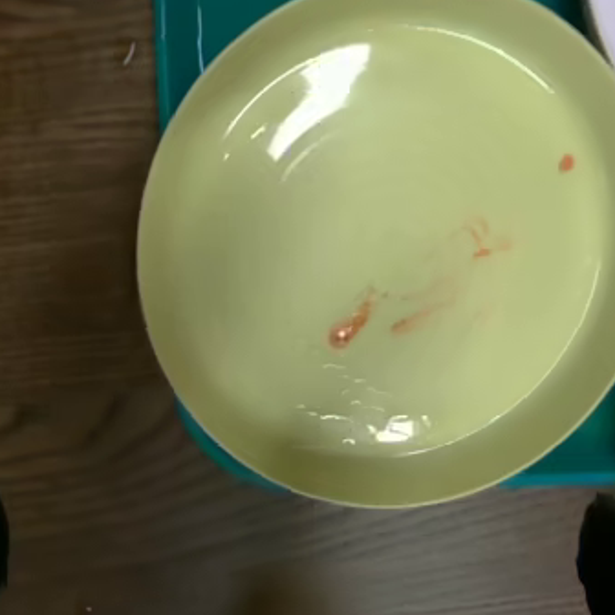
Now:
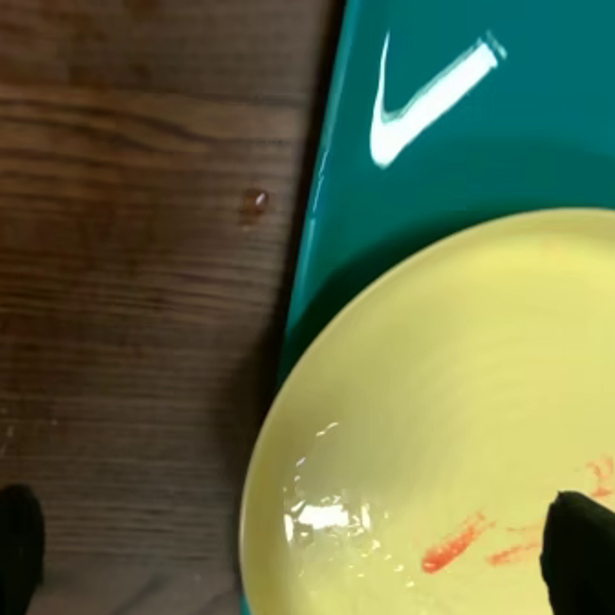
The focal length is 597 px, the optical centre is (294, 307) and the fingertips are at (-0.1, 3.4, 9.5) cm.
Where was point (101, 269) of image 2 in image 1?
[11, 132]
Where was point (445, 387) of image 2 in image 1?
[310, 170]
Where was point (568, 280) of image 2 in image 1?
[403, 54]
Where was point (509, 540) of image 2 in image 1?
[406, 308]
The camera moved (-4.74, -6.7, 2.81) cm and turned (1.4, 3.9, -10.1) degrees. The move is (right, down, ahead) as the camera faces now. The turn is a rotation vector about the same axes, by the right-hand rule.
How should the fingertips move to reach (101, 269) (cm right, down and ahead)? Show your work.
Same point in image 1: (11, 132)
Lens distortion: small
With the camera's turn undone = (11, 132) rotated by (-1.4, -3.9, 10.1) degrees = (-2, 91)
Disparity in y = 91 - 269 = -178 px
Pixels from centre = 91 - 307 = -216 px
Depth = (focal length · move down - pixels from centre · move ahead) / disparity = (597 · (-6.7) - (-216) · 2.81) / (-178) = (-3999.9 - (-606.96)) / (-178) = -3392.94 / (-178) = 19.1 cm
Right of the camera = (x - centre x) · depth / focal length = (101 - 294) · 19.1 / 597 = -6.2 cm
Down from the camera = (y - centre y) · depth / focal length = (269 - 307) · 19.1 / 597 = -1.2 cm
From the fingertips = (right, down, depth) - fingertips = (-6.2, -1.2, 19.1) - (-0.1, 3.4, 9.5) = (-6.1, -4.6, 9.6) cm
Would the fingertips close on that exact spot? no
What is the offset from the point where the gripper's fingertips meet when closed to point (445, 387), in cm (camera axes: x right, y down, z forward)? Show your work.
Same point in image 1: (310, 170)
Lens distortion: small
With the camera's turn undone = (310, 170) rotated by (-1.4, -3.9, 10.1) degrees = (292, 187)
Disparity in y = 187 - 387 = -200 px
Pixels from centre = 187 - 307 = -120 px
Depth = (focal length · move down - pixels from centre · move ahead) / disparity = (597 · (-6.7) - (-120) · 2.81) / (-200) = (-3999.9 - (-337.2)) / (-200) = -3662.7 / (-200) = 18.3 cm
Right of the camera = (x - centre x) · depth / focal length = (445 - 294) · 18.3 / 597 = 4.6 cm
Down from the camera = (y - centre y) · depth / focal length = (387 - 307) · 18.3 / 597 = 2.5 cm
From the fingertips = (right, down, depth) - fingertips = (4.6, 2.5, 18.3) - (-0.1, 3.4, 9.5) = (4.7, -0.9, 8.8) cm
Would the fingertips close on that exact spot? no
